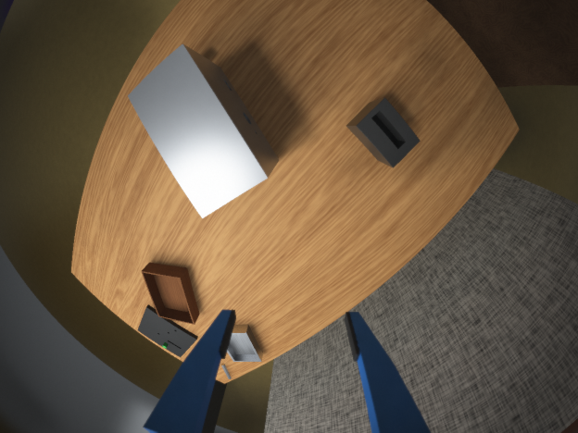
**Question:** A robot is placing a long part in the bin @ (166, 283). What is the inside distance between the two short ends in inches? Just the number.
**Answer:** 4

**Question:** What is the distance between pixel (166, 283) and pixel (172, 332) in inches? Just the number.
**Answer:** 6

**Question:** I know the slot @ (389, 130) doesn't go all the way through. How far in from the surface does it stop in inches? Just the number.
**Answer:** 1

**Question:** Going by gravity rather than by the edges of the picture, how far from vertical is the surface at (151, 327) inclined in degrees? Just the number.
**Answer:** 90

